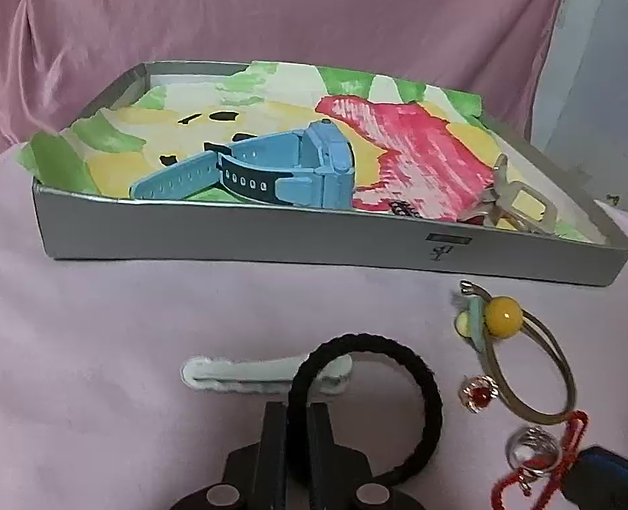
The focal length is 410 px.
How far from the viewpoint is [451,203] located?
0.258m

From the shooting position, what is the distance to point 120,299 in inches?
5.81

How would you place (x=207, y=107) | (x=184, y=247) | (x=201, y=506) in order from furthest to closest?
(x=207, y=107) > (x=184, y=247) > (x=201, y=506)

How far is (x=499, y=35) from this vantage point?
35.88 inches

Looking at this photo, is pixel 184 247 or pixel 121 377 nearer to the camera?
pixel 121 377

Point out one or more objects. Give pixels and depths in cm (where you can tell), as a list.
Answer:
- small red-stone ring (479, 394)
- red braided cord (535, 481)
- black hair tie (368, 401)
- pale hair clip (248, 374): 13.1 cm
- grey tray (301, 251): 17.5 cm
- yellow bead (503, 318): 15.6 cm

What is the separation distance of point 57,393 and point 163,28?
0.882 meters

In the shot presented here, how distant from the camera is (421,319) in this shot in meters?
0.171

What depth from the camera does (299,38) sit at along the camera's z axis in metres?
0.868

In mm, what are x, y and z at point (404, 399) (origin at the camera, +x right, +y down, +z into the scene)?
(33, 51, 137)

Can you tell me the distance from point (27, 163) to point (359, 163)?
20.7 centimetres

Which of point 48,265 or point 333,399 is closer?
point 333,399

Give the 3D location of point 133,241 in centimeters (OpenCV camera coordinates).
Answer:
(-7.4, -0.7, 15.8)

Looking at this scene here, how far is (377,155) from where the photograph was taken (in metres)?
0.301

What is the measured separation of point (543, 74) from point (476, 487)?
4.548ft

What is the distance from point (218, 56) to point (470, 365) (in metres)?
0.888

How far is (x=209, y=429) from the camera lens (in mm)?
115

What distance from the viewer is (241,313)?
15.4cm
